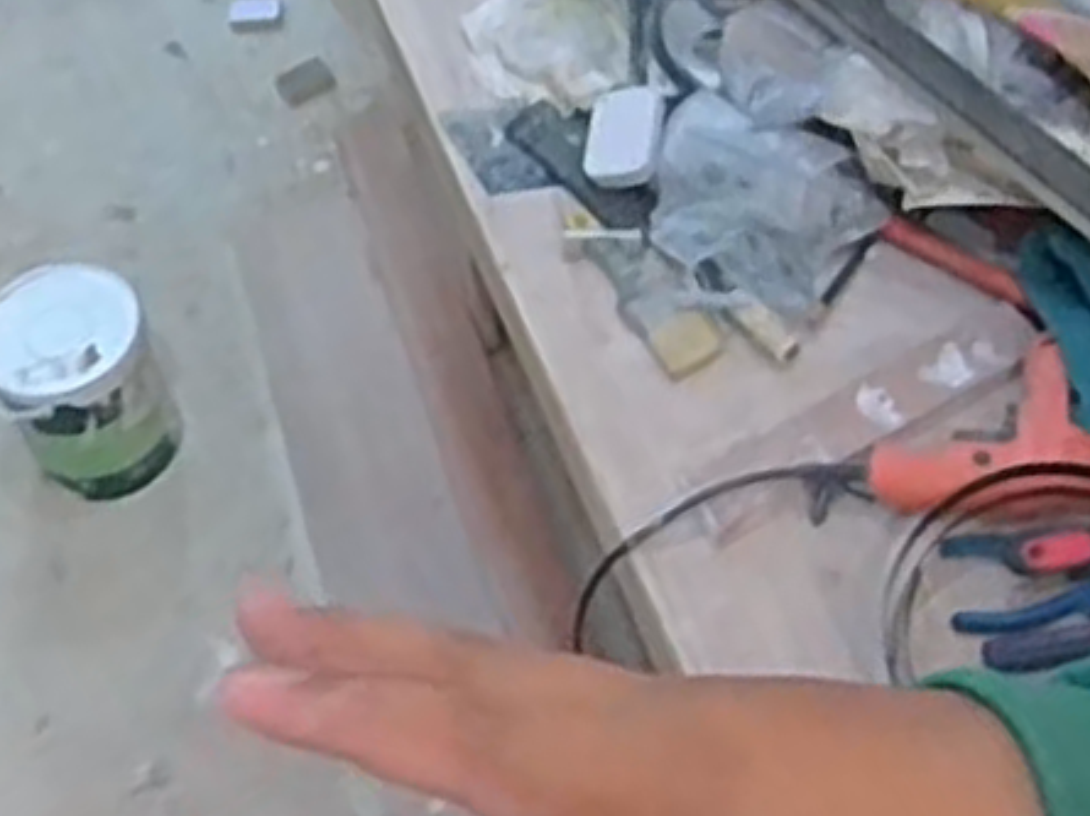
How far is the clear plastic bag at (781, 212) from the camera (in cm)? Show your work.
Edge pixels: (666, 128), (887, 219)
Real size ≈ 18.2 cm
Apparent size = √((887 − 666)² + (219 − 128)²) = 239 px
Focal length ≈ 1590 px
Depth = focal length × real size / apparent size = 1590 × 18.2 / 239 = 121.1 cm
